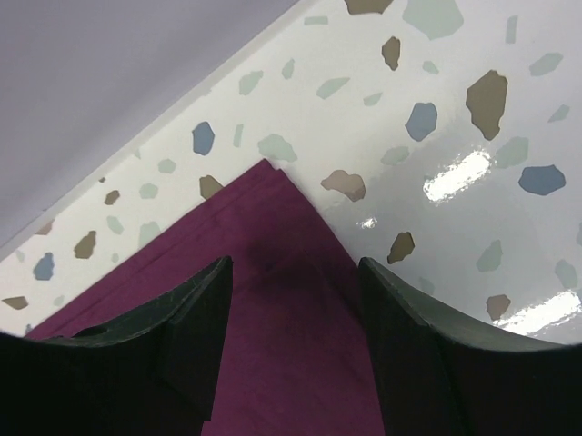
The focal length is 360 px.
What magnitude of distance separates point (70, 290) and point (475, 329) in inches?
7.98

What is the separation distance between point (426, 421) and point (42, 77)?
0.547 ft

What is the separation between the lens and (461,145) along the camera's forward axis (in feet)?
0.474

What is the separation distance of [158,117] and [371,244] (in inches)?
4.74

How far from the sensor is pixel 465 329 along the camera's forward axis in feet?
0.247

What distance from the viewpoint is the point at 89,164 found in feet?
0.619

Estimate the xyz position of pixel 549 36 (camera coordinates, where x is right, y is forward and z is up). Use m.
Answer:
(0.096, 0.135, 0.072)

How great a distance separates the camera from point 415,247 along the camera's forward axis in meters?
0.151

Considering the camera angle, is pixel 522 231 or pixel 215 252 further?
pixel 215 252

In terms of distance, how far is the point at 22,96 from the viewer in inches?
5.32

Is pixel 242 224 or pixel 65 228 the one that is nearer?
pixel 242 224

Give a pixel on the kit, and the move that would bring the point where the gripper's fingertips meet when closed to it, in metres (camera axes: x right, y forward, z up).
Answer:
(291, 364), offset (-0.002, 0.015, -0.047)

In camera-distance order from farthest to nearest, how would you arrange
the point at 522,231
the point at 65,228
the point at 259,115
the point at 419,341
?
the point at 65,228 → the point at 259,115 → the point at 522,231 → the point at 419,341

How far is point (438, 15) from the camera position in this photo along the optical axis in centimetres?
14.4

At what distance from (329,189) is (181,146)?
76mm

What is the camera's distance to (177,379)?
8.2 centimetres

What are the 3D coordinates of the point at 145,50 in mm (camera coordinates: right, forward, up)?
(-64, 148, 73)

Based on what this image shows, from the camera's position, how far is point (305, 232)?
0.526ft
